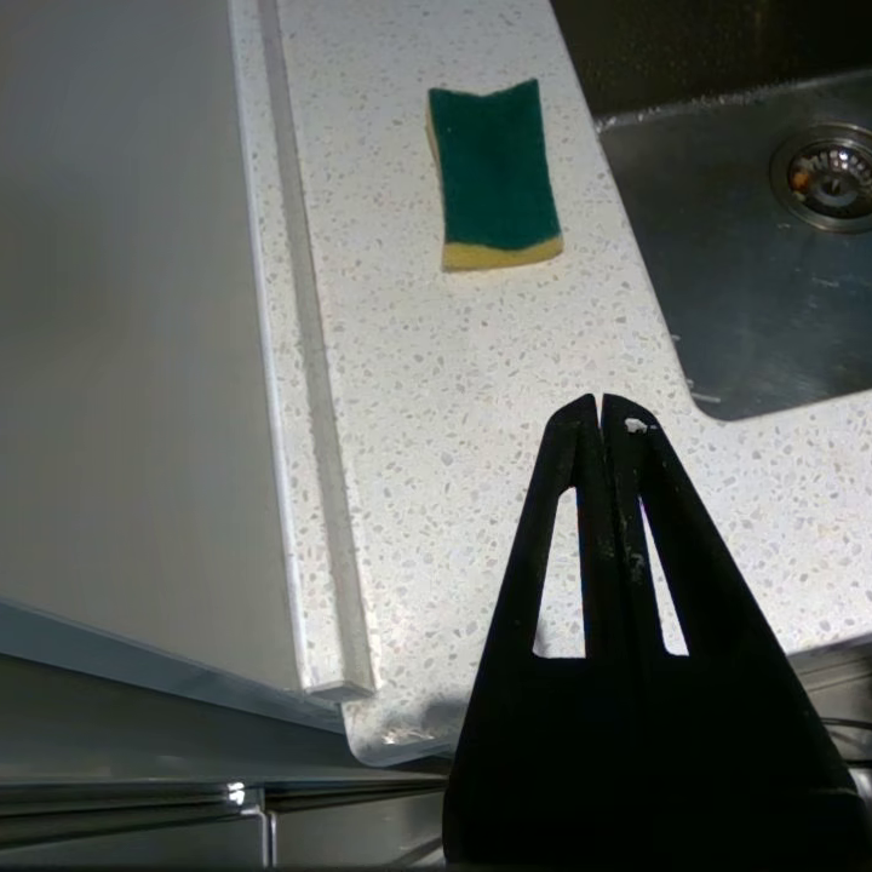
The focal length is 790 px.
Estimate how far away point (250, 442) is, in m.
0.27
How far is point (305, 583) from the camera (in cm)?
27.1
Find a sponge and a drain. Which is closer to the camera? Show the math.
Sponge: at (485, 125), depth ≈ 39.1 cm
Drain: at (835, 171), depth ≈ 67.5 cm
Depths: 39.1 < 67.5
Closer to the camera: sponge
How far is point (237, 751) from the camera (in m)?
0.26
